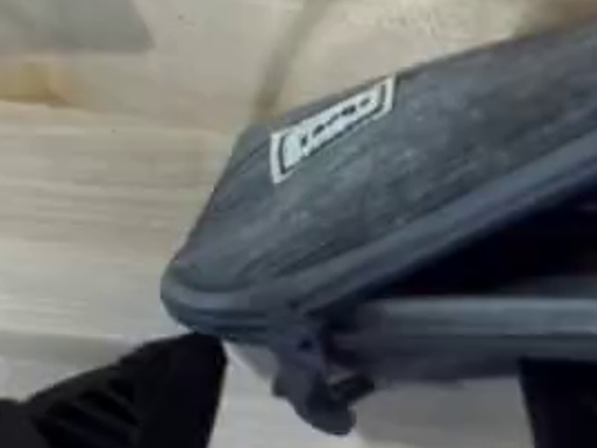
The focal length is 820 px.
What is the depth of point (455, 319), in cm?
18.7
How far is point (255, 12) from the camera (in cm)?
24.3
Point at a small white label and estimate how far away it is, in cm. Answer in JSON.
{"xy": [319, 130], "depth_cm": 21.9}
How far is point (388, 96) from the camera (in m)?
0.212
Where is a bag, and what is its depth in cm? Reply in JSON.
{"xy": [393, 188], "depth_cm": 19.4}
